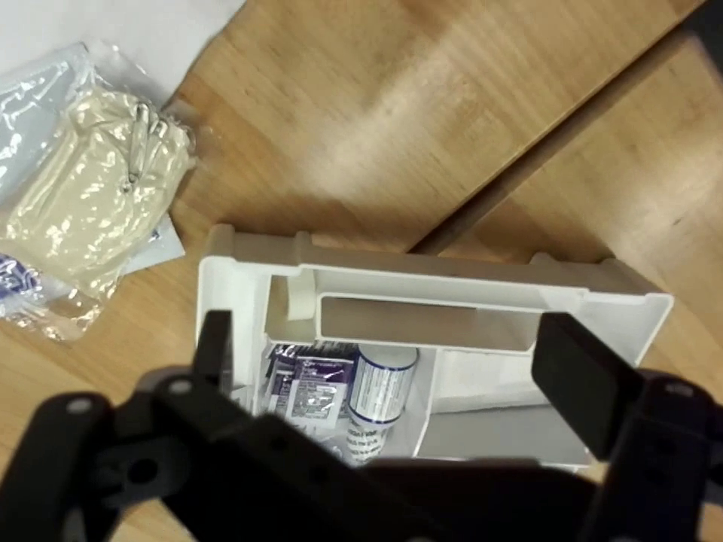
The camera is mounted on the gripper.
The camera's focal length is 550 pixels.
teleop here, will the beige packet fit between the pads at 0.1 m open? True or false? True
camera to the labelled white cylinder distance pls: 0.292 m
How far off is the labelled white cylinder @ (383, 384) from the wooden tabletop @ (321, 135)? 0.132 m
